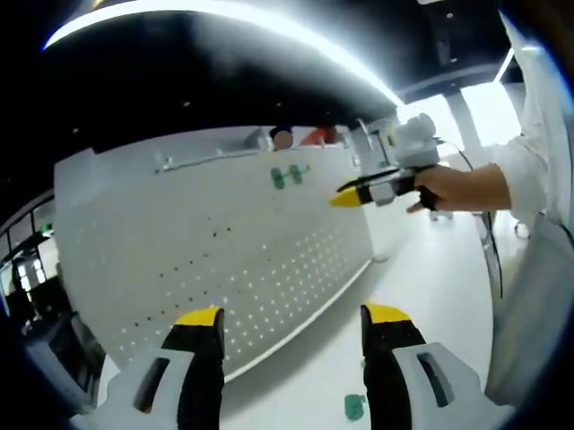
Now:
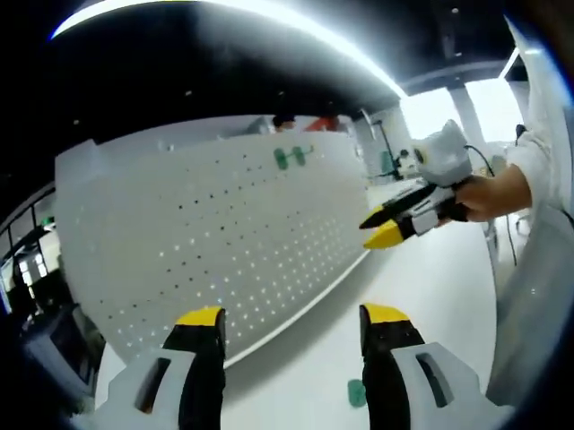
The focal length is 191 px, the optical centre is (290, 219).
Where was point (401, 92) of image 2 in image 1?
[397, 100]
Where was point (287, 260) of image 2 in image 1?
[285, 278]
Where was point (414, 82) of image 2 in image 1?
[411, 90]
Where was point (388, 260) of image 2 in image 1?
[385, 275]
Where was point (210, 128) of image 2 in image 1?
[208, 139]
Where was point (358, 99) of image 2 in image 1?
[355, 109]
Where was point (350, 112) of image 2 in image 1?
[347, 122]
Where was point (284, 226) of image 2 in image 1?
[282, 245]
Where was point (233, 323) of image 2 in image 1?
[233, 340]
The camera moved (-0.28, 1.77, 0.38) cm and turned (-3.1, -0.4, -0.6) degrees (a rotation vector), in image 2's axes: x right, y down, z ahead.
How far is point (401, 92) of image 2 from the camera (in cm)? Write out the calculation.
Same point in image 1: (397, 100)
Lens distortion: too large to triangulate
Depth by eye: about 329.5 cm
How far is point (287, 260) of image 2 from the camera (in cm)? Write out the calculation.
Same point in image 1: (285, 278)
Lens distortion: small
Without the rotation = (285, 278) rotated by (3.1, 0.4, 0.6) degrees = (286, 267)
Parallax in y = 267 - 260 = 7 px, too small to triangulate
Depth by eye: about 35.7 cm
